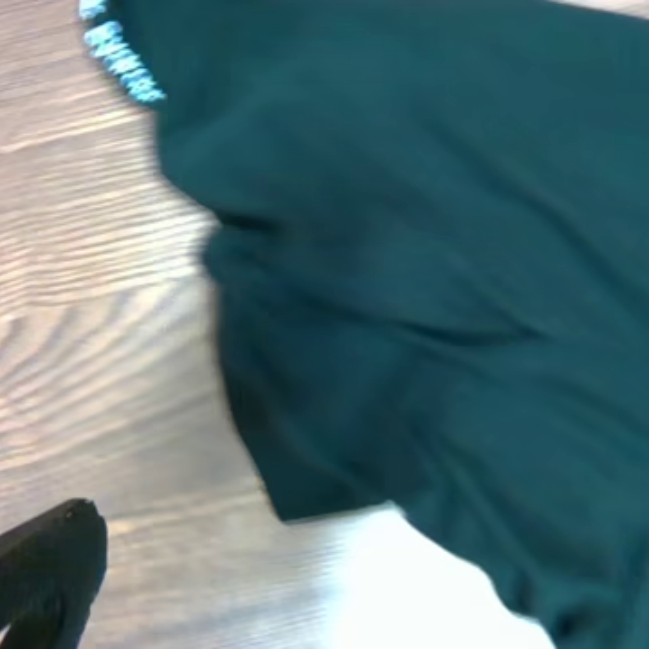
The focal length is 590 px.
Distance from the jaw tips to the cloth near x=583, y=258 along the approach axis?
25.0 centimeters.

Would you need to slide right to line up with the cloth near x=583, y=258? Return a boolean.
True

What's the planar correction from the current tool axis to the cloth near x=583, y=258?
11.4 centimeters right; 4.2 centimeters down.

